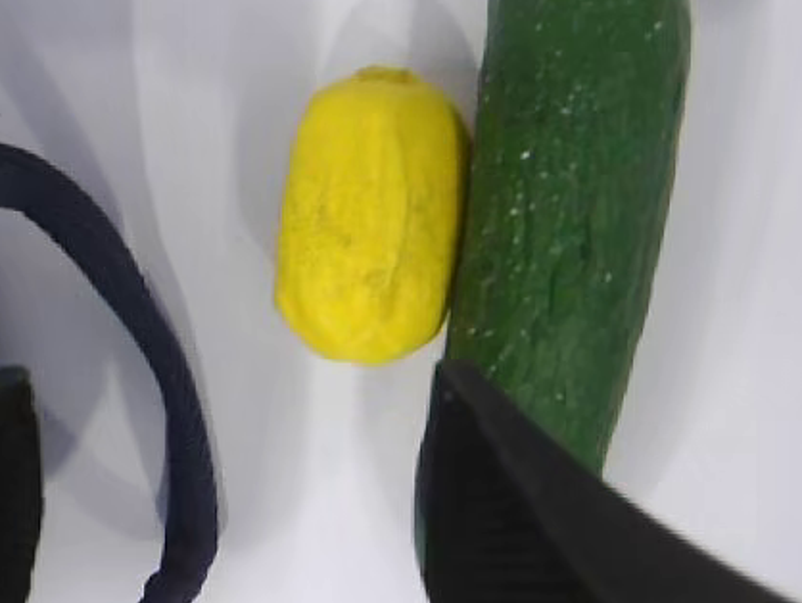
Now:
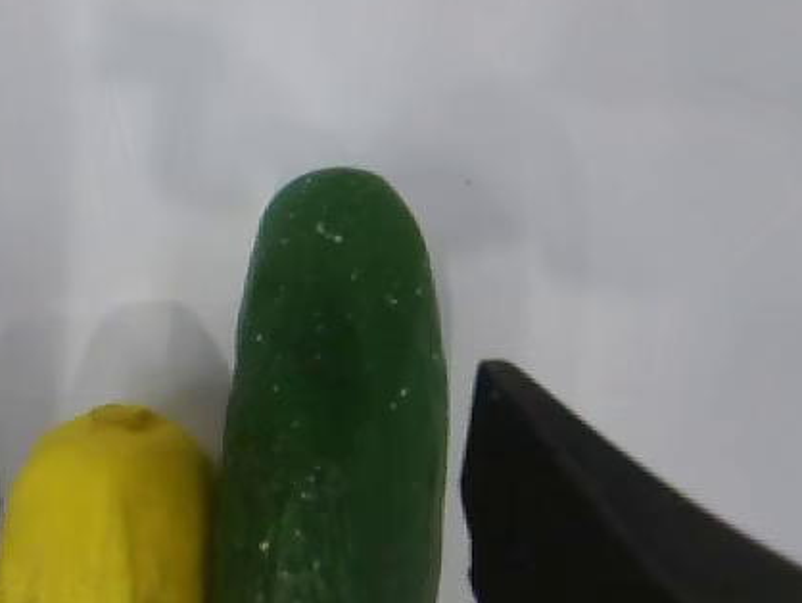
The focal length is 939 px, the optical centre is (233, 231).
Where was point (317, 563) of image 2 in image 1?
[573, 165]
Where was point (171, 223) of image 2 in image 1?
out of view
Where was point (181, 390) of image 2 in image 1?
[425, 64]
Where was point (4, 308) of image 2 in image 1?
[261, 2]
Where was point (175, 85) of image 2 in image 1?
out of view
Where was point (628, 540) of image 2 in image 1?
on the gripper
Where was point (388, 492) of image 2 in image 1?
[639, 107]
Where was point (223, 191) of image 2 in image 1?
out of view
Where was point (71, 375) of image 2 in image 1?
[324, 57]
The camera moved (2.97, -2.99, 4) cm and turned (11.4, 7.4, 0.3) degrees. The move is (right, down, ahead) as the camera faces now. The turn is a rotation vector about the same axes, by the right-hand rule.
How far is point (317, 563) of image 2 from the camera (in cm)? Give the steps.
Match in image 1: (573, 165)
Lens distortion: small
Corrected for the turn = (573, 165) rotated by (-11.4, -7.4, -0.3) degrees = (443, 350)
Disparity in y = 350 - 563 = -213 px
Pixels from centre = 350 - 231 = 119 px
Depth = (focal length · move down - pixels from centre · move ahead) / disparity = (939 · (-2.99) - 119 · 4) / (-213) = (-2807.61 - 476) / (-213) = -3283.61 / (-213) = 15.4 cm
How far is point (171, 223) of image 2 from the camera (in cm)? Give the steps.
Match in image 1: out of view, so can't triangulate
Depth ≈ 22.4 cm
